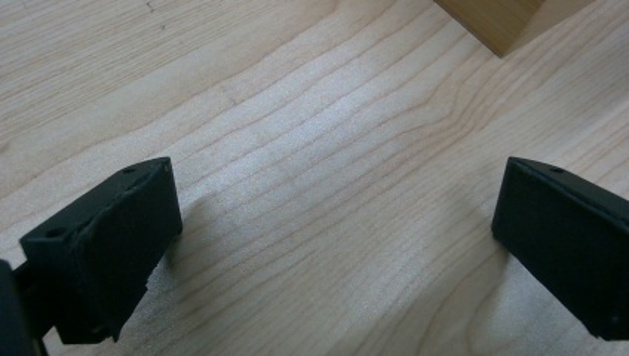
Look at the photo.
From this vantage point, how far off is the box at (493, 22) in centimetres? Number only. 11.8
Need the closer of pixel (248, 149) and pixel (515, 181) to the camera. pixel (515, 181)
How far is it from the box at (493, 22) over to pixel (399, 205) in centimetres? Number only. 7.9
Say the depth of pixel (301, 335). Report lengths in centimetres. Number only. 8.5
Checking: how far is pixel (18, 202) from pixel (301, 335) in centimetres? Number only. 9.3
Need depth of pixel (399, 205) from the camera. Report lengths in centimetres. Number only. 9.9
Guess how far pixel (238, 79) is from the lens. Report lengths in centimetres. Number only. 11.5
